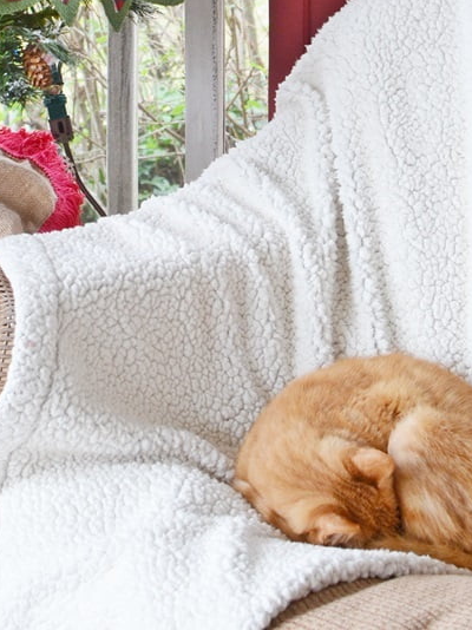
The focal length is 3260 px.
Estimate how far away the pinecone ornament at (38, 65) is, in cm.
373.4
